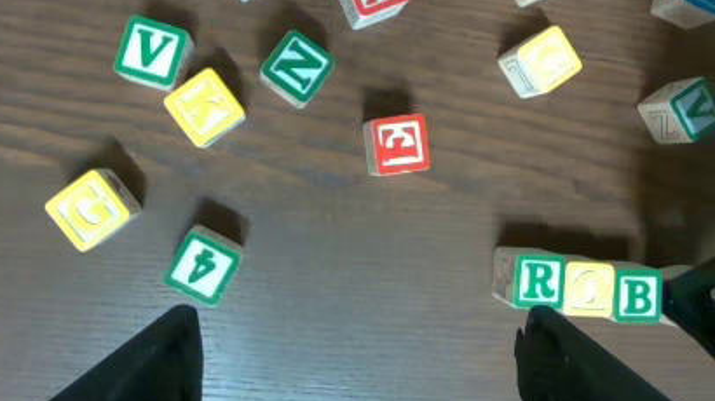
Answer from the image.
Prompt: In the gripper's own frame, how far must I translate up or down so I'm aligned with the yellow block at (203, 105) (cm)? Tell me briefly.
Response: You'd move 4.0 centimetres down.

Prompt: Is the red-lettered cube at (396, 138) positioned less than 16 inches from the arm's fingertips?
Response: Yes.

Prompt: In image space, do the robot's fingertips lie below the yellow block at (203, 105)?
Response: Yes.

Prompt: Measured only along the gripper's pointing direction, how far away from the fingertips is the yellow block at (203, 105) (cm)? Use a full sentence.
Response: Projected onto the approach axis, the distance from the fingertips to the yellow block at (203, 105) comes to 19.6 centimetres.

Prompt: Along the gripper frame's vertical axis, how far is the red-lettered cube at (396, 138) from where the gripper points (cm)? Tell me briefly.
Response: Move the gripper 6.2 centimetres down.

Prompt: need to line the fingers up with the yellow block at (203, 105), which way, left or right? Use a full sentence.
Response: Aligning the TCP with the yellow block at (203, 105) requires a shift to the left.

